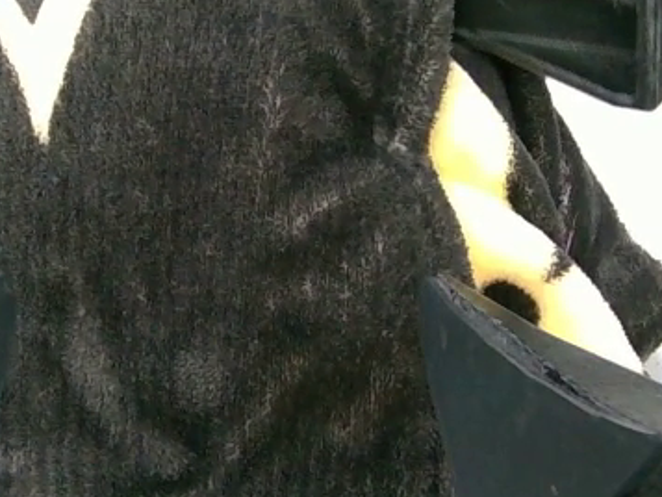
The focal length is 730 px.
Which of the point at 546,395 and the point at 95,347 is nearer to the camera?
the point at 546,395

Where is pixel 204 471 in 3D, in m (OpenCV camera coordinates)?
(-0.031, 0.054, 0.176)

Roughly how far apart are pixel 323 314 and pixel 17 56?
3.65 inches

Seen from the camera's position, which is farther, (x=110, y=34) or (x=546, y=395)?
(x=110, y=34)

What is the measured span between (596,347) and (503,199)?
0.159 feet

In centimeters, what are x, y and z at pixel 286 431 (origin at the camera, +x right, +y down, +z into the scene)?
(-1.1, 4.4, 17.8)

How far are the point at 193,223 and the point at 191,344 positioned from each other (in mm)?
28

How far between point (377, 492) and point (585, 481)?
0.369ft

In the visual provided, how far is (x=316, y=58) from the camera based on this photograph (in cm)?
17.2

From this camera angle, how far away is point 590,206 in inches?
10.83

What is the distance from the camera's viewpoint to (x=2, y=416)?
0.543 ft

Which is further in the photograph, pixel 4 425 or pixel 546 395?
pixel 4 425

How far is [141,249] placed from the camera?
0.164m

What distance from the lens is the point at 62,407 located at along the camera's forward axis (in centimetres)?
16.7

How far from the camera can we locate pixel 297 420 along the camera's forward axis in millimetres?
178

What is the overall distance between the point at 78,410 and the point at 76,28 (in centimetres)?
8.8

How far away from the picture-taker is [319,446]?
0.593 ft

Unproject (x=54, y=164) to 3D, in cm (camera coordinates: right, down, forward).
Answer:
(-6.2, -1.9, 15.8)

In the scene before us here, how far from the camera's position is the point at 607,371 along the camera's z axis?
10.0 centimetres

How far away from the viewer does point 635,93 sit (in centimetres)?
15.6

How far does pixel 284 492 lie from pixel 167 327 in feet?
0.168
